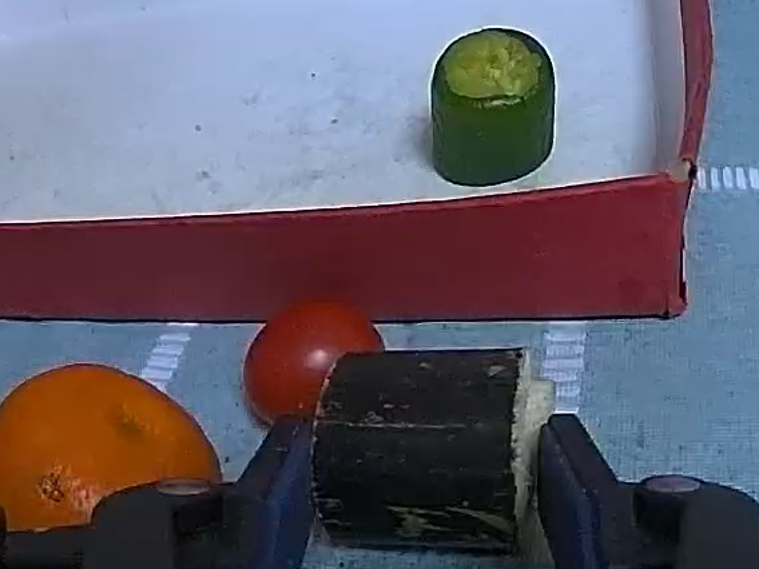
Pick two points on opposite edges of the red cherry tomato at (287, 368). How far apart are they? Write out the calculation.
Actual span ≈ 2.7 cm
Edge pixels: (250, 403), (353, 309)
Span in the image = √((353 − 250)² + (403 − 309)²) = 139 px
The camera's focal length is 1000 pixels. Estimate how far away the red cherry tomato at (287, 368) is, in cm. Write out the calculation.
Depth = focal length × actual span ÷ span in the image = 1000 × 2.7 ÷ 139 = 19.4 cm
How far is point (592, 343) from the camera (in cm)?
20.1
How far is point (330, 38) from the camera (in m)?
0.334
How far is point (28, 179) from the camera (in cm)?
29.2
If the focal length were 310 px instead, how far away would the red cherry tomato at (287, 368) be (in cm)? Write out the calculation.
Depth = focal length × actual span ÷ span in the image = 310 × 2.7 ÷ 139 = 6.0 cm
